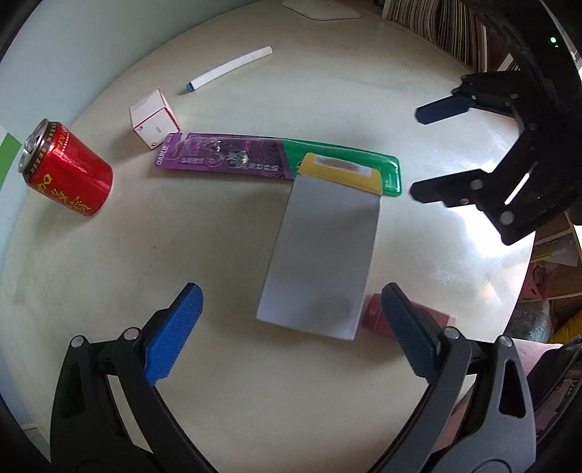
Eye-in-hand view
Need depth of the white paper stick at (229, 68) from the camera. Give it in cm. Leave out the unit.
Answer:
22.1
Depth estimate for the maroon box at (374, 320), please. Give it in cm. Leave out the unit.
Answer:
13.3
How far away does the small white cube box at (153, 118) sit from the point where this was shot in cm? Leave out the unit.
Answer:
16.6
Who is nearer to the camera, the surface at (314, 255) or the surface at (220, 219)?
Answer:
surface at (314, 255)
How far is the surface at (363, 298) from where the picture was taken in cm? Leave out the unit.
Answer:
12.5
Distance from the white paper stick at (229, 68) to the surface at (220, 219) in cm? Leave out the unit.
Answer:
19.8
camera to the surface at (383, 158) distance pls
Give it in cm. Leave out the unit.
Answer:
18.2
